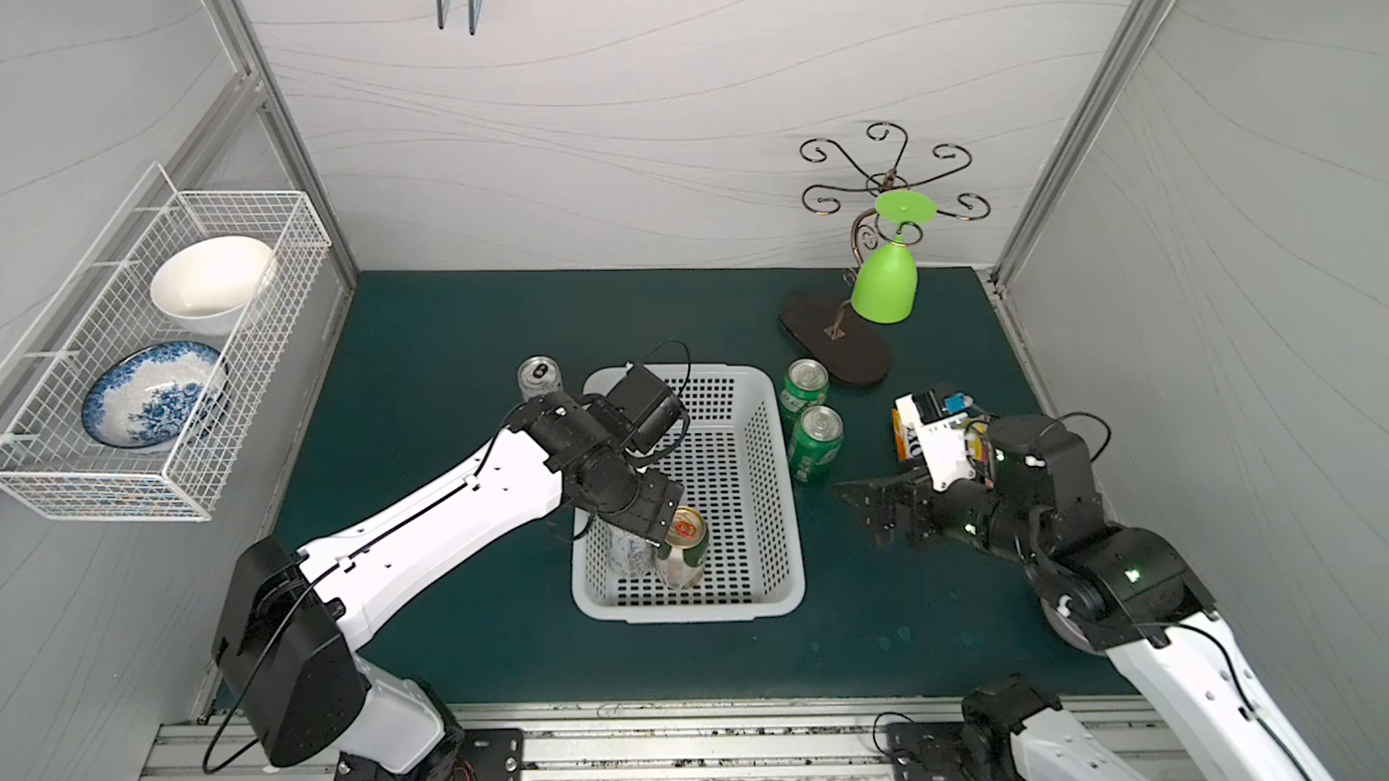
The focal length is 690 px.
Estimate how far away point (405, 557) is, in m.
0.454
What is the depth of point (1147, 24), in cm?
90.8
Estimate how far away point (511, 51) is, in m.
0.935
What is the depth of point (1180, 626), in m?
0.464
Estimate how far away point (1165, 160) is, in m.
0.908
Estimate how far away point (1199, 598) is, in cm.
47.6
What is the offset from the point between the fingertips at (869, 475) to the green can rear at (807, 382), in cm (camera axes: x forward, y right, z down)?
23.3, -1.4, -8.3
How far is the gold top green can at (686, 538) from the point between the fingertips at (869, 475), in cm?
22.5
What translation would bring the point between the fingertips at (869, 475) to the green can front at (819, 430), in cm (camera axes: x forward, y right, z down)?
18.1, -1.0, -2.3
